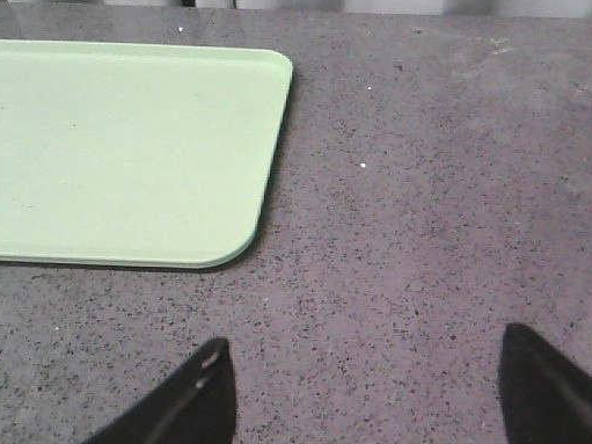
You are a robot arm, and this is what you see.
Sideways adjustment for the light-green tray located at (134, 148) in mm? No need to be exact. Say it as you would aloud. One hundred eighty-six millimetres left
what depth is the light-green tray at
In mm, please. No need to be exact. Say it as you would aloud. Four hundred fifty-six millimetres
